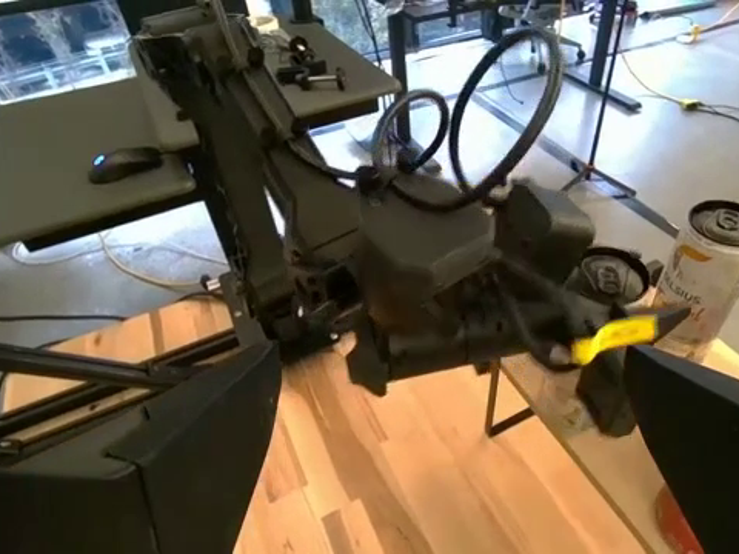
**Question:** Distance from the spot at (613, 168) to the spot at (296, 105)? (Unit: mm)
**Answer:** 2083

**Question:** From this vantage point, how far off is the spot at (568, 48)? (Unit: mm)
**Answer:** 3404

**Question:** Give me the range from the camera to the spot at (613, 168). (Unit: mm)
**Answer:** 2471

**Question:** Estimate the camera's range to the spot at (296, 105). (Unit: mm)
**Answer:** 954

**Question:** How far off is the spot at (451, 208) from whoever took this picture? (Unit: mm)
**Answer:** 237

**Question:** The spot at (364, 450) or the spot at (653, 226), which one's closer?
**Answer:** spot at (364, 450)

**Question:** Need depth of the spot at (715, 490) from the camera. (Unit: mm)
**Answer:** 75

